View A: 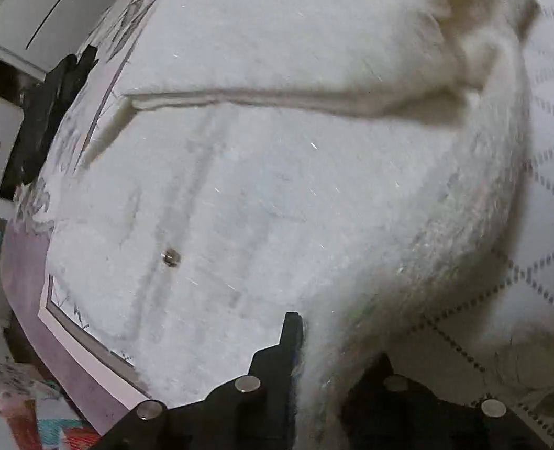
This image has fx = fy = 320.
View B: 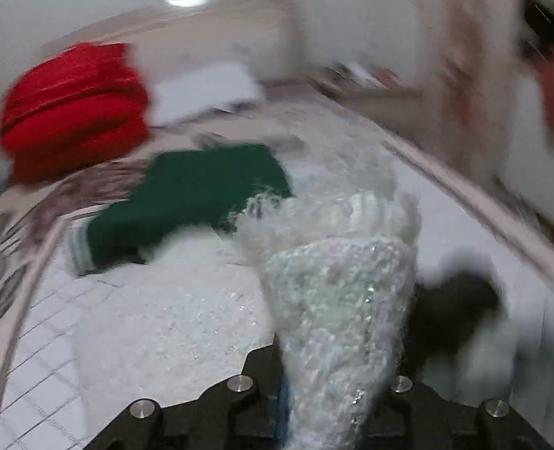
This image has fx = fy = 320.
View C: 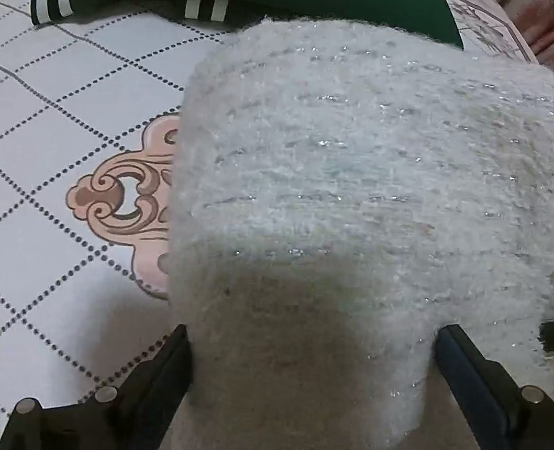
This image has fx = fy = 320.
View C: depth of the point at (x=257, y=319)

Somewhere near 9.6 cm.

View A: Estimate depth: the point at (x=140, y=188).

The camera is 28.2 cm from the point at (x=140, y=188).

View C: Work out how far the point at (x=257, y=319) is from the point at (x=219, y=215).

It's about 3.5 cm.

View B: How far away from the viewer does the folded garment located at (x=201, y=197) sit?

It's about 48.5 cm away.

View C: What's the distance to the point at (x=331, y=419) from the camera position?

Around 9.1 cm.

